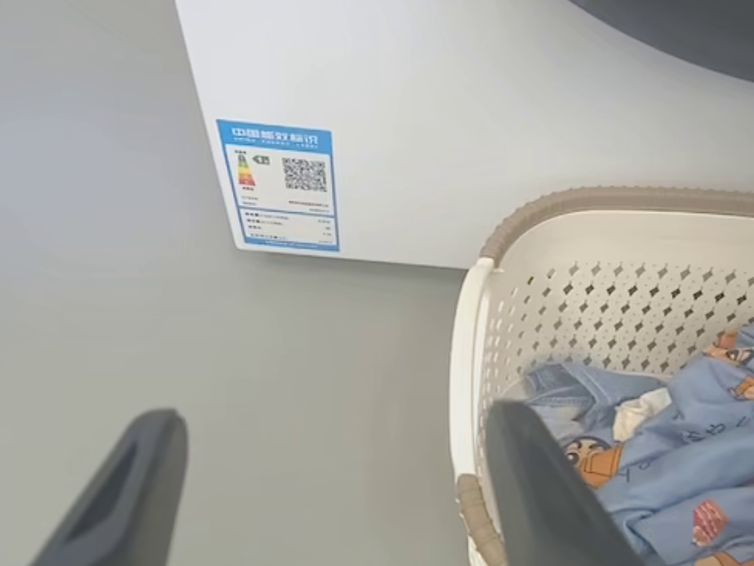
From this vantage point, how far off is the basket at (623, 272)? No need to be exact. That's 43 centimeters.
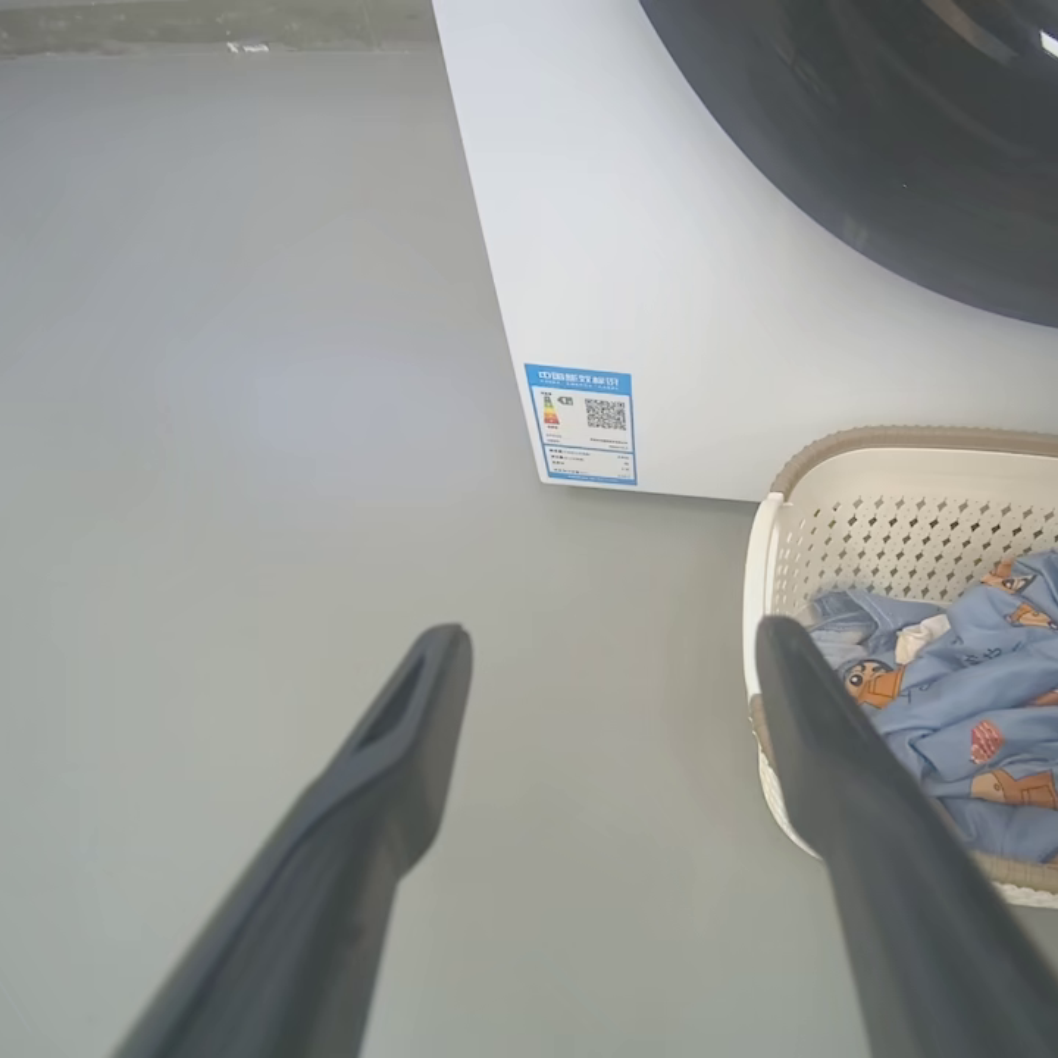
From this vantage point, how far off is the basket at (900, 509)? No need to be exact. That's 44 centimeters.
